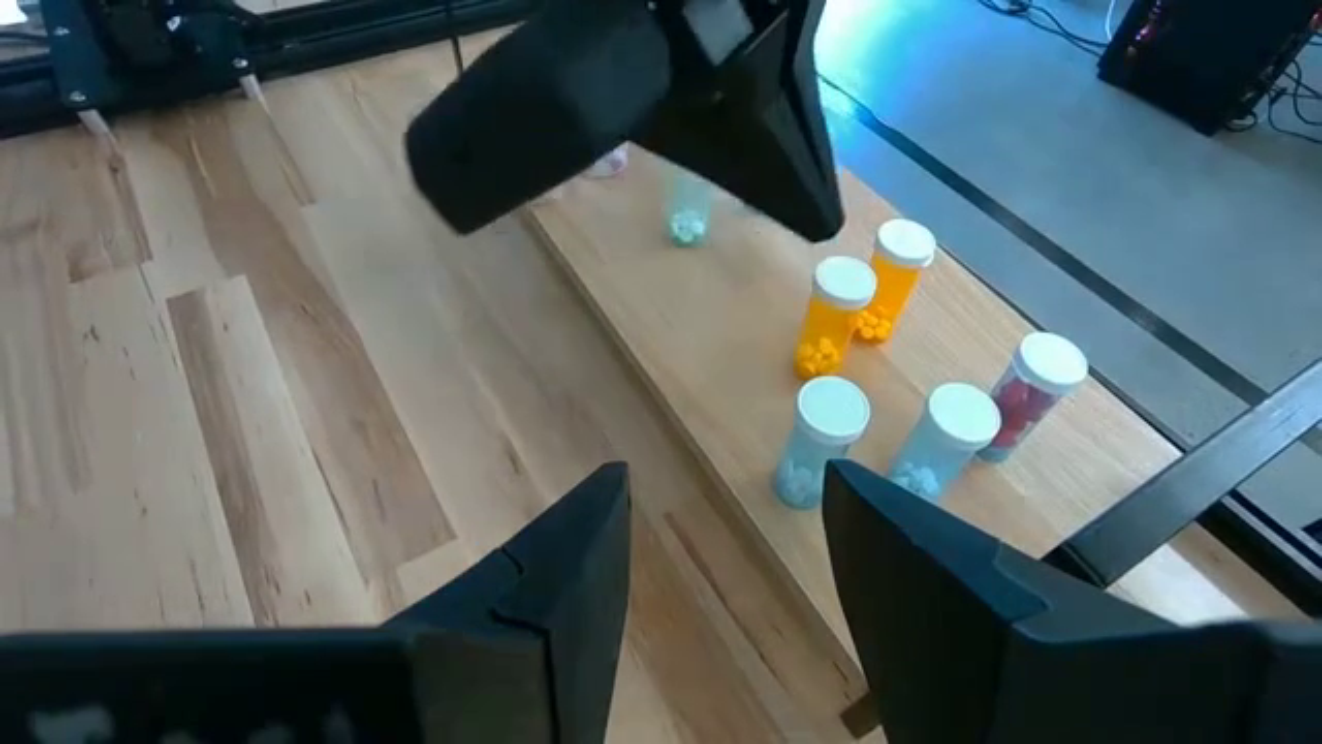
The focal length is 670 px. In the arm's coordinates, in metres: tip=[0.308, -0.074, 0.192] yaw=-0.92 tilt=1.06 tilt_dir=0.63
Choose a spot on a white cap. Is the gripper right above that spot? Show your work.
White cap: pixel (833, 406)
Going straight down, the gripper lands: below the image
Error right in the image: about 0.049 m
Error up in the image: about 0.091 m
Image right, in the arm's axes = (cos(yaw), sin(yaw)) = (cos(-0.92), sin(-0.92)) = (0.606, -0.796)
Image up, in the arm's axes = (-sin(yaw), cos(yaw)) = (0.796, 0.606)
Move = error right * image right + error up * image up = 0.049 * (0.606, -0.796) + 0.091 * (0.796, 0.606) = (0.102, 0.016) m
New position = tip + move = (0.308, -0.074) + (0.102, 0.016) = (0.410, -0.058) m
Length of the move = sqrt(0.102^2 + 0.016^2) = 0.103 m
Lined up (within 0.02 m)? 0.103 >= 0.02, so no
